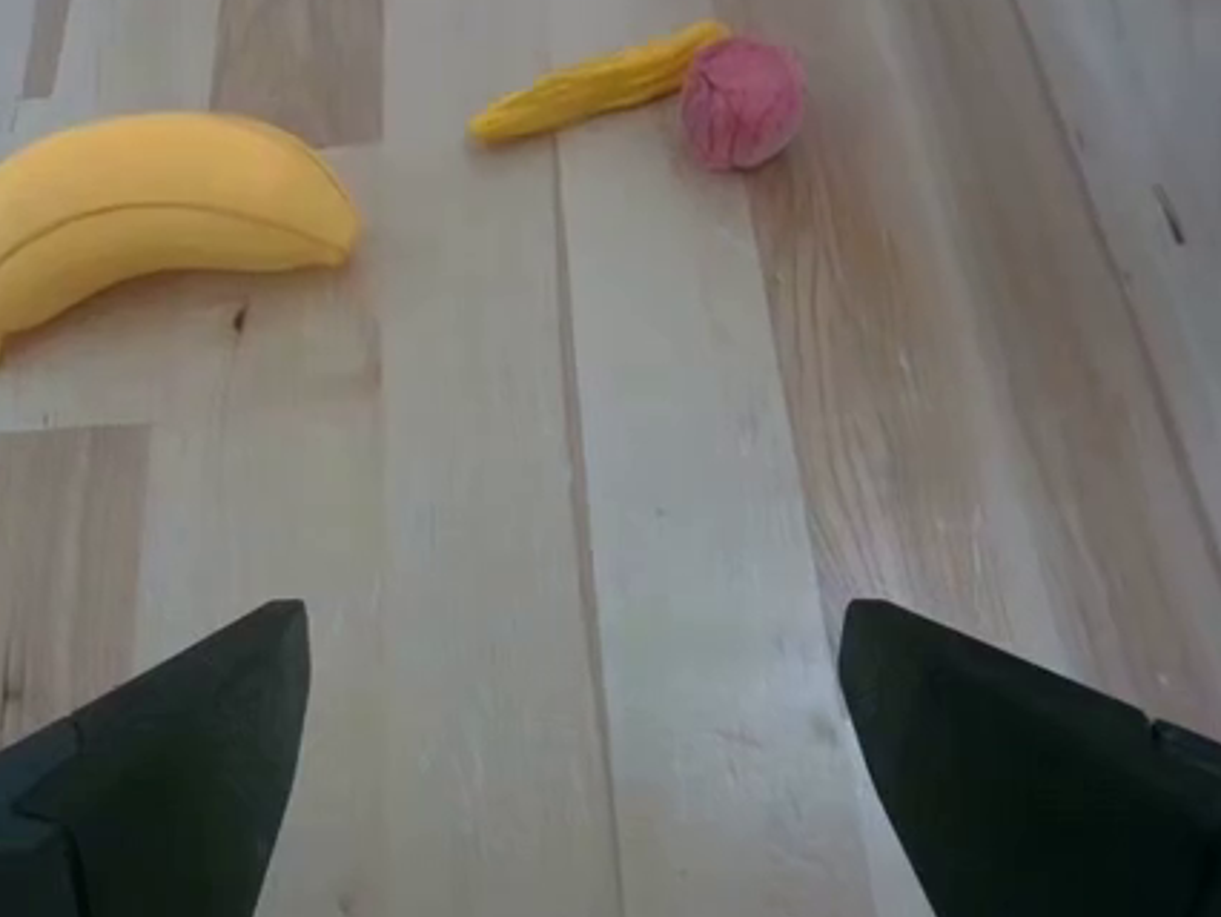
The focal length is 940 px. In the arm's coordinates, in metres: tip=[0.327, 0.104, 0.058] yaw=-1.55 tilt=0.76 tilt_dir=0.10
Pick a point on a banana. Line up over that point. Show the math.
Banana: pixel (147, 219)
Going straight down, the gripper lands at: (575, 724)
Offset right in the image ≈ -0.089 m
Offset up in the image ≈ 0.102 m
Image right, in the arm's axes = (cos(yaw), sin(yaw)) = (cos(-1.55), sin(-1.55)) = (0.021, -1.000)
Image up, in the arm's axes = (-sin(yaw), cos(yaw)) = (1.000, 0.021)
Move = offset right × image right + offset up × image up = -0.089 × (0.021, -1.000) + 0.102 × (1.000, 0.021) = (0.100, 0.091) m
Goal = tip + move = (0.327, 0.104) + (0.100, 0.091) = (0.427, 0.195) m
Distance to move = √(0.100² + 0.091²) = 0.135 m
Lined up to begin with (within 0.02 m)? 0.135 ≥ 0.02, so no
